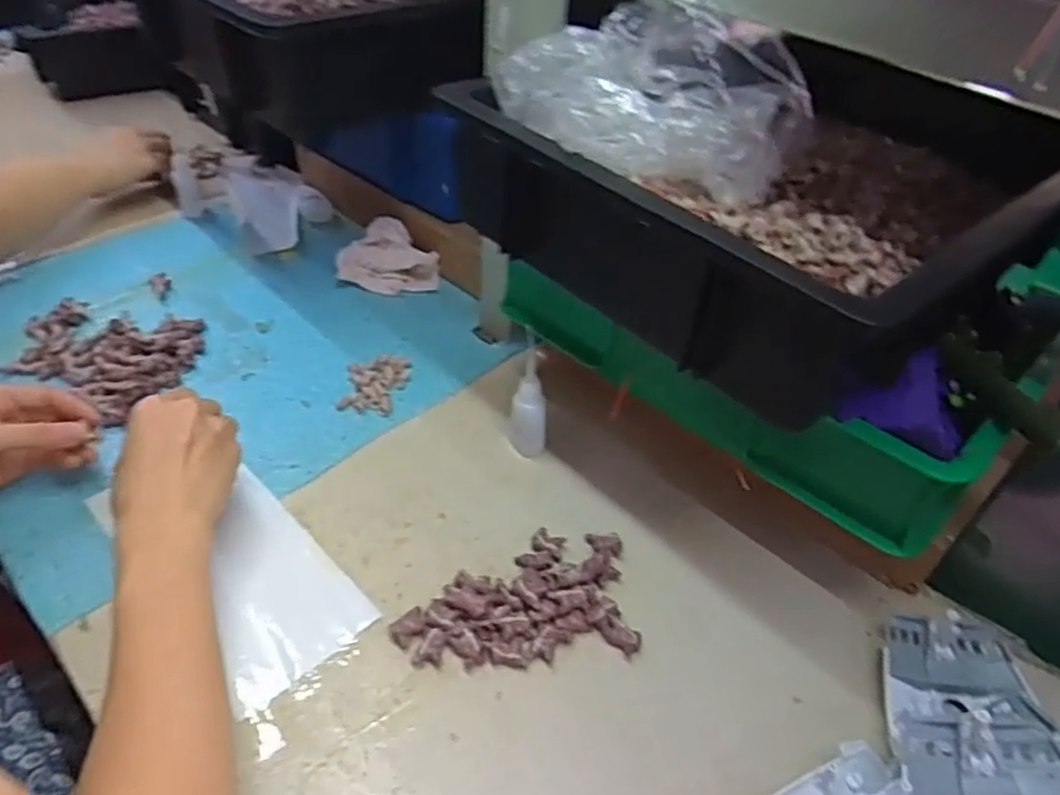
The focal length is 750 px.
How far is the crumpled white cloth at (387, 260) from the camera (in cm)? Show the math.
Edge pixels: (335, 257), (439, 257)
Actual size: about 10.4 cm
Size in pixels = 439 - 335 = 104 px
Distance = focal length * actual size / size in pixels = 750 * 10.4 / 104 = 75.0 cm
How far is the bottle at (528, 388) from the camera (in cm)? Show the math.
Edge pixels: (528, 329), (527, 458)
Actual size: about 9.8 cm
Size in pixels = sqrt((528 - 527)^2 + (458 - 329)^2) = 129 px
Distance = focal length * actual size / size in pixels = 750 * 9.8 / 129 = 57.0 cm
